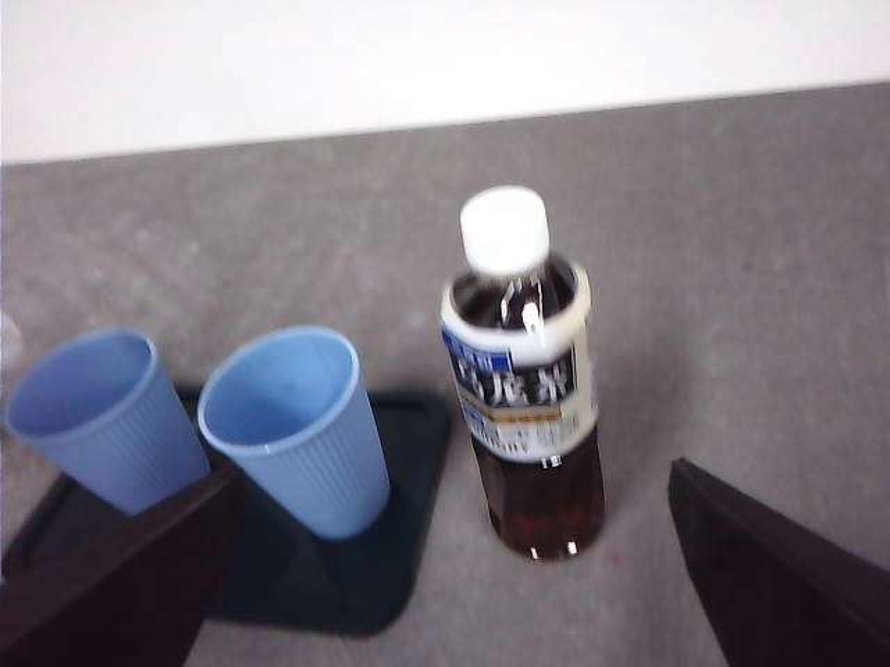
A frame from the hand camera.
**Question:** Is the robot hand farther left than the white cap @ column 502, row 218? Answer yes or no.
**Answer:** yes

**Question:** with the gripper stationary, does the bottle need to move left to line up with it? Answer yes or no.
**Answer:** yes

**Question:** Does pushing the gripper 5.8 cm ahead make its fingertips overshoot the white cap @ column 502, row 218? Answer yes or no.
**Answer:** no

